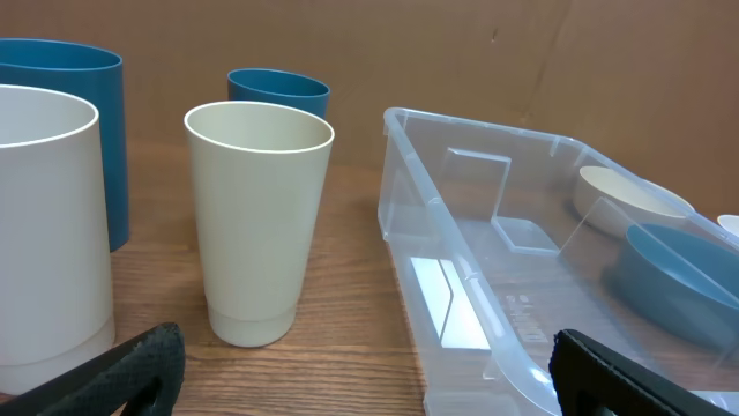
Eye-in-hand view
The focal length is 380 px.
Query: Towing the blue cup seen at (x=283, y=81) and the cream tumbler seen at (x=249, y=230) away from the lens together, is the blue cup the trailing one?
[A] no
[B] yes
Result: [A] no
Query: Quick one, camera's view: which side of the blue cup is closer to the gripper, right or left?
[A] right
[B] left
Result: [A] right
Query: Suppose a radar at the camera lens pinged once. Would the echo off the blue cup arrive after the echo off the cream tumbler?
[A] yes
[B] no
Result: [A] yes
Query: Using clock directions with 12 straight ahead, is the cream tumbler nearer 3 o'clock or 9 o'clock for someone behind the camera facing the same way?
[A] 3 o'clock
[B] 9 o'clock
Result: [B] 9 o'clock
